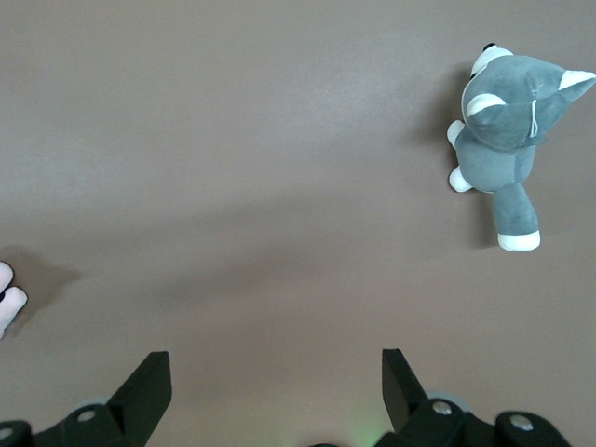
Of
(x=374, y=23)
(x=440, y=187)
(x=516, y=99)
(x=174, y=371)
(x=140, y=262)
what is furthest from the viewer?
(x=174, y=371)

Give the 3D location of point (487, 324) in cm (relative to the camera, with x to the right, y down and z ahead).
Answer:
(33.4, 17.8, 63.8)

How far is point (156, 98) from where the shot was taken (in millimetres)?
569

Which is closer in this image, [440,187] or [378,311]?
[440,187]

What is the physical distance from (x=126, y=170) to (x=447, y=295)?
588 mm

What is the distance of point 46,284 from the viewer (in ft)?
2.105

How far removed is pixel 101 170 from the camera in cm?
59.5

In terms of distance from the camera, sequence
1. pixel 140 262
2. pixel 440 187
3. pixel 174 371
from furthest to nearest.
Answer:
pixel 174 371, pixel 140 262, pixel 440 187

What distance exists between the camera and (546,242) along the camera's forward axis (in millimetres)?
603

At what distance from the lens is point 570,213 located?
59.1 centimetres

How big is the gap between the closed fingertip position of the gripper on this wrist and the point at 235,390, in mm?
586

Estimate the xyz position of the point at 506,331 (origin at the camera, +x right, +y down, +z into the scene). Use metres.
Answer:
(0.368, 0.192, 0.640)

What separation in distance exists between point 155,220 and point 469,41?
57.4 centimetres

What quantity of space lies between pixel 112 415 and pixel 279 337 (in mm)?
566

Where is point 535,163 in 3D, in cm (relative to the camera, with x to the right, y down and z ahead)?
(38.0, -9.9, 57.6)

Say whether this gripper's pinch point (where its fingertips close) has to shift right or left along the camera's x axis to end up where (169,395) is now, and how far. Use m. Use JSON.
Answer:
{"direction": "left", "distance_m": 0.044}

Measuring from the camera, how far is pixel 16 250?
629 millimetres

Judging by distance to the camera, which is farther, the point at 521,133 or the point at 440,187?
the point at 440,187

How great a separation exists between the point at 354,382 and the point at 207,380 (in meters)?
0.276

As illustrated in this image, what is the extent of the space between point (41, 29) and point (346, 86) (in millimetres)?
479

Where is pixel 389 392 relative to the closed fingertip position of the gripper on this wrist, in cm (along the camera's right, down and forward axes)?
(4.5, 0.5, -2.5)

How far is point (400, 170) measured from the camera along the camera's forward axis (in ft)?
1.920

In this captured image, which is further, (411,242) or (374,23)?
(411,242)

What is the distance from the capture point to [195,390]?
26.82 inches

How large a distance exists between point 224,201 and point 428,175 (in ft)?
1.109

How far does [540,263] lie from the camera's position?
2.005 ft

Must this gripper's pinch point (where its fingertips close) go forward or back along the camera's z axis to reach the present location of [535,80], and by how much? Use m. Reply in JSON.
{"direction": "forward", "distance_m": 0.245}
